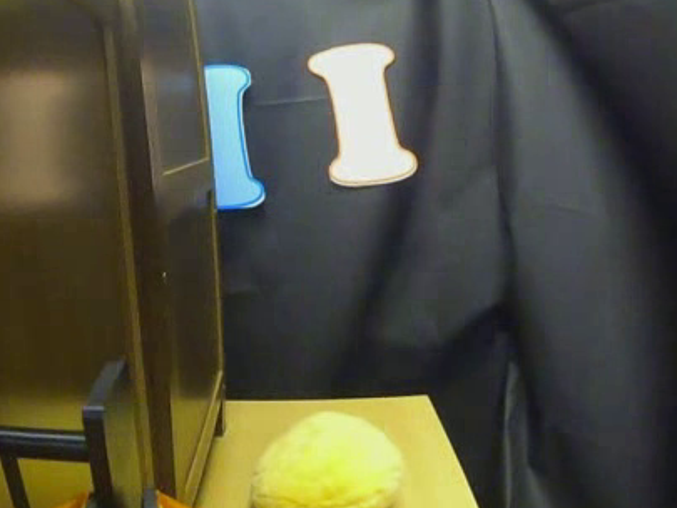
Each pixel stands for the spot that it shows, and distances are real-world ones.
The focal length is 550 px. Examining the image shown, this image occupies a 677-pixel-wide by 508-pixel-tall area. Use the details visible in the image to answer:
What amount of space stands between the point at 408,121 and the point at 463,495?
2.466 ft

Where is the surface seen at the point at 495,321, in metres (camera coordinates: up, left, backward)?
(-0.150, -0.339, -1.089)

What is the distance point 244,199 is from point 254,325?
0.277m

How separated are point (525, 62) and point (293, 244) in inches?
24.55

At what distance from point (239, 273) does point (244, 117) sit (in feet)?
1.096

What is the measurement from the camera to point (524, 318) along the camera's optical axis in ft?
3.237

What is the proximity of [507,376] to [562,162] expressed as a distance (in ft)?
1.524

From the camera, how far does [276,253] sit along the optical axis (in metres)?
1.014

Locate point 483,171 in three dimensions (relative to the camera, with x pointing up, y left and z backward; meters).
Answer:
(0.185, -0.310, -1.068)

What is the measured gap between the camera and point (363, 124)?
1.009 meters

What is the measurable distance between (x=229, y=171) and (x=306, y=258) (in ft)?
0.771

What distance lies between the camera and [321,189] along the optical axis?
1012mm

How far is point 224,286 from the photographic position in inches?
39.57

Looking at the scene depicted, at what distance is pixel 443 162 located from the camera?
105.7 cm

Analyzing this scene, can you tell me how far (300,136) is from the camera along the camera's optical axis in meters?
0.993

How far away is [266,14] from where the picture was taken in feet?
3.158

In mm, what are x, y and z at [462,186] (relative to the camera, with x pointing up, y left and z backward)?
(150, -259, -1066)

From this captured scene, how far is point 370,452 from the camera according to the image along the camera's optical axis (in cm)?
56.1
